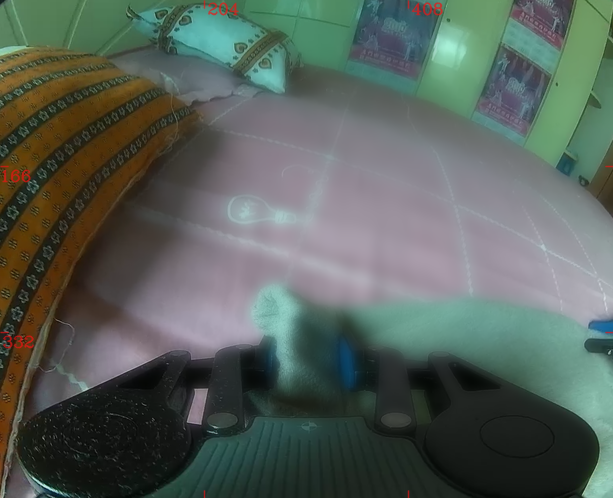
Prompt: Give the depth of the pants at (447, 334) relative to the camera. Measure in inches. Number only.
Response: 6.6

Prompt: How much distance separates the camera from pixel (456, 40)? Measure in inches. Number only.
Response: 44.3

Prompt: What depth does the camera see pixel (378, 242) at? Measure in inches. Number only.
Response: 9.1

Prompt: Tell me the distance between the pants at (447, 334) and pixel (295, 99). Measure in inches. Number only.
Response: 17.8

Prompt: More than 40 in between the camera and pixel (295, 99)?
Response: nope

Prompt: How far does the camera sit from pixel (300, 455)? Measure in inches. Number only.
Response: 2.0

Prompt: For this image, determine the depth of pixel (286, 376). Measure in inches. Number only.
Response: 4.5

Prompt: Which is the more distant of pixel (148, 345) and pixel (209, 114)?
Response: pixel (209, 114)

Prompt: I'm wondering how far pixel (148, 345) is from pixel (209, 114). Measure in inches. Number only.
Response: 12.3

